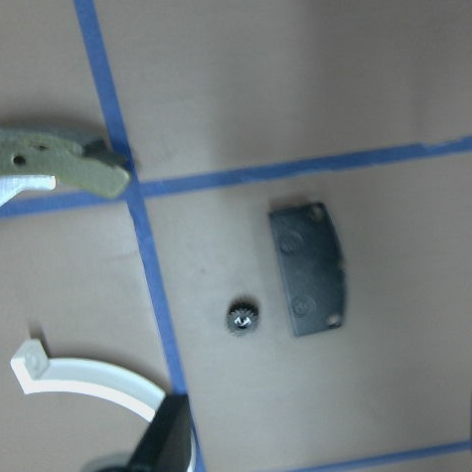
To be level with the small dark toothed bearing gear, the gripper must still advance 5.4 inches.
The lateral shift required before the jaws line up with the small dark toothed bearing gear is 1.7 inches left.
